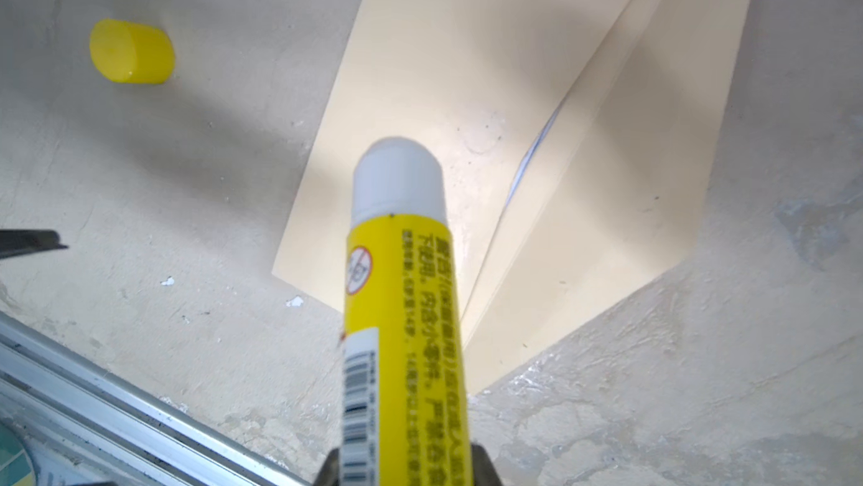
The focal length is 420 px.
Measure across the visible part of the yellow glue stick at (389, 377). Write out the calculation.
Actual size ≈ 2.3 cm
Edge pixels: (344, 377), (463, 377)
Size in the image = 463 − 344 = 119 px
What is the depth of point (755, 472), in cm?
20.4
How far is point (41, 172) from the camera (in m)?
0.24
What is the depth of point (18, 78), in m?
0.23
